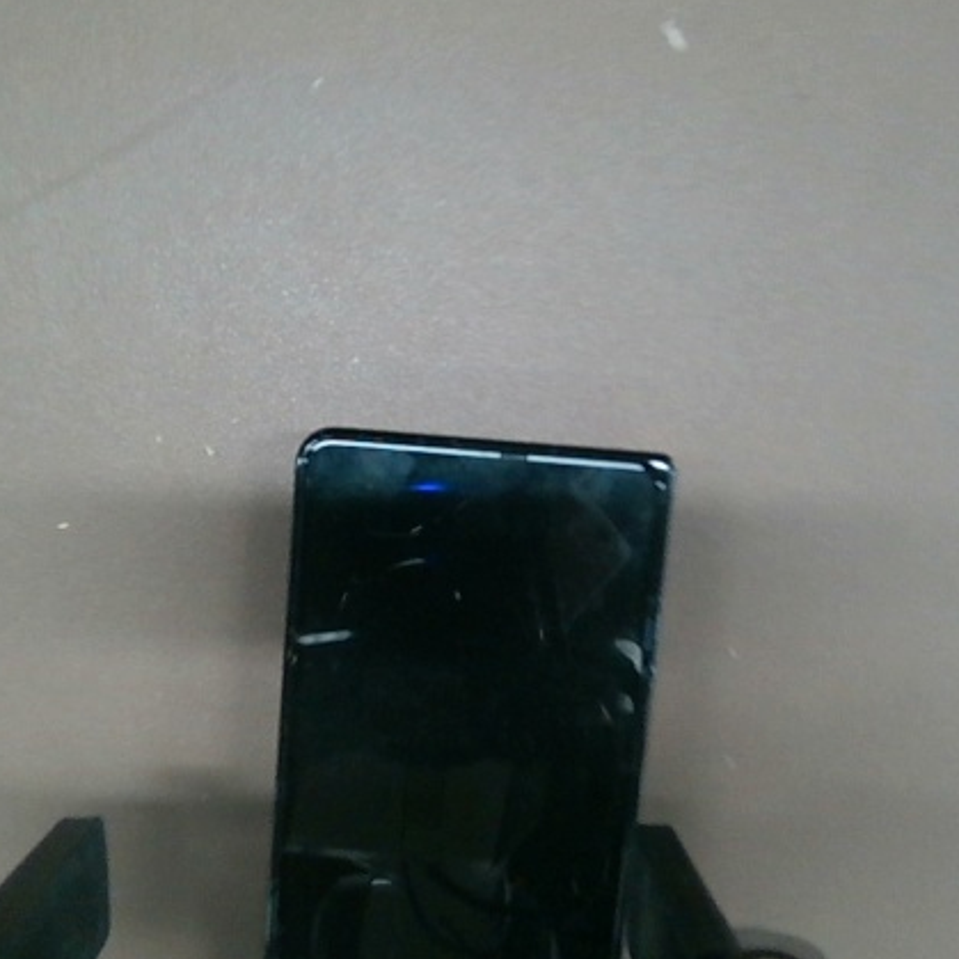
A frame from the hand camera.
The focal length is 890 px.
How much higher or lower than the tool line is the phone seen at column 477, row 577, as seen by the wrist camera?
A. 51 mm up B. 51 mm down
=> A.
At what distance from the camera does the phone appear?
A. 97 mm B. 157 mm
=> B.
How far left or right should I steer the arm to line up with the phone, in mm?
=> 18 mm right
